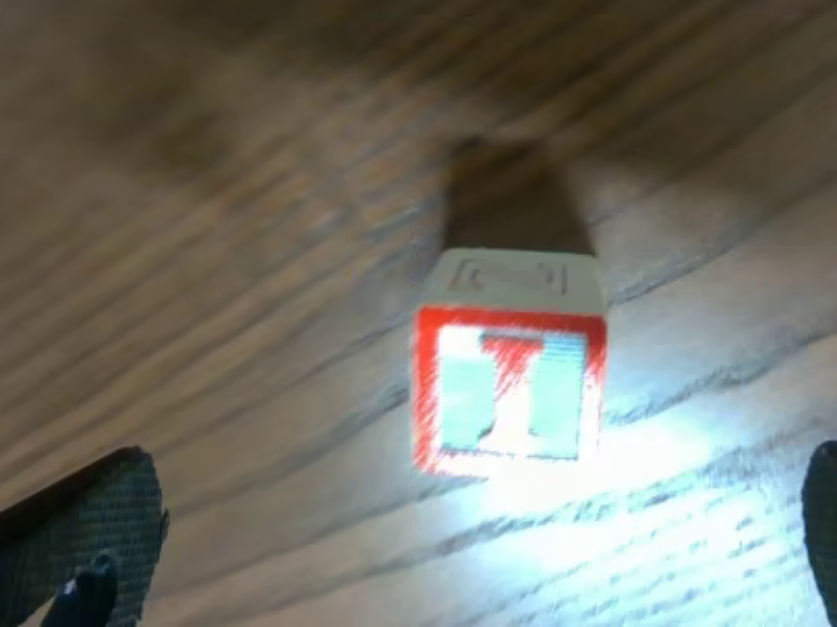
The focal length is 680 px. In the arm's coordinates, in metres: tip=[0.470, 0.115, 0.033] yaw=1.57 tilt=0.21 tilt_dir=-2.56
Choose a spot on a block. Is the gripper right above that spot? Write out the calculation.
Block: pixel (510, 313)
Going straight down, the gripper lands at: (478, 450)
Error right in the image ≈ 0.005 m
Error up in the image ≈ 0.023 m
Image right, in the arm's axes = (cos(yaw), sin(yaw)) = (cos(1.57), sin(1.57)) = (0.001, 1.000)
Image up, in the arm's axes = (-sin(yaw), cos(yaw)) = (-1.000, 0.001)
Move = error right × image right + error up × image up = 0.005 × (0.001, 1.000) + 0.023 × (-1.000, 0.001) = (-0.023, 0.005) m
Goal = tip + move = (0.470, 0.115) + (-0.023, 0.005) = (0.447, 0.120) m
Distance to move = √((-0.023)² + 0.005²) = 0.024 m
Lined up (within 0.02 m)? 0.024 ≥ 0.02, so no
